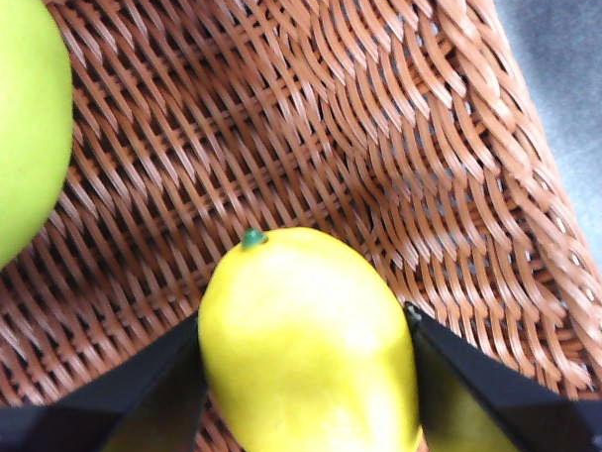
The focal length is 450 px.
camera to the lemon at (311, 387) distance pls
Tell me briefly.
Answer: The camera is separated from the lemon at (311, 387) by 9.8cm.
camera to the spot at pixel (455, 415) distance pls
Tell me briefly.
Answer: The camera is separated from the spot at pixel (455, 415) by 9.5cm.
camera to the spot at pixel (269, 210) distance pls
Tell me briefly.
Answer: The camera is separated from the spot at pixel (269, 210) by 15.7cm.
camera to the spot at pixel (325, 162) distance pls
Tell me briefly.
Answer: The camera is separated from the spot at pixel (325, 162) by 15.9cm.
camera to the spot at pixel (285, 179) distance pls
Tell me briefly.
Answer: The camera is separated from the spot at pixel (285, 179) by 15.9cm.
